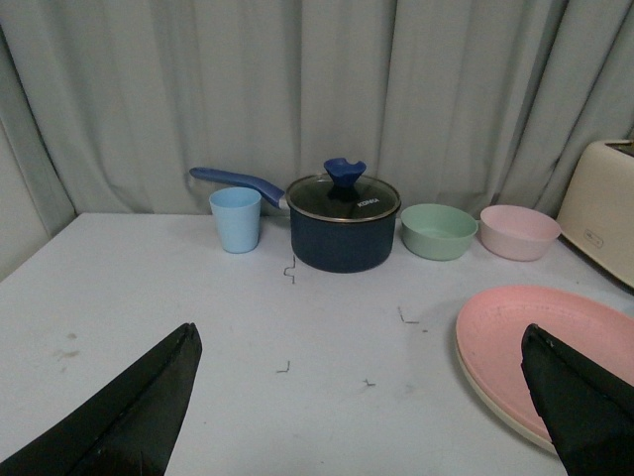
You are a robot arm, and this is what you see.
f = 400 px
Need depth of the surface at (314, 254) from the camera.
About 573 mm from the camera.
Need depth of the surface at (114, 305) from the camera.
About 512 mm from the camera.
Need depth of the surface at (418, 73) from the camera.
About 561 mm from the camera.
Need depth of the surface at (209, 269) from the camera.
About 586 mm from the camera.
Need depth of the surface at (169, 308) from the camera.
About 509 mm from the camera.
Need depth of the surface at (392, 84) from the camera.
About 567 mm from the camera.
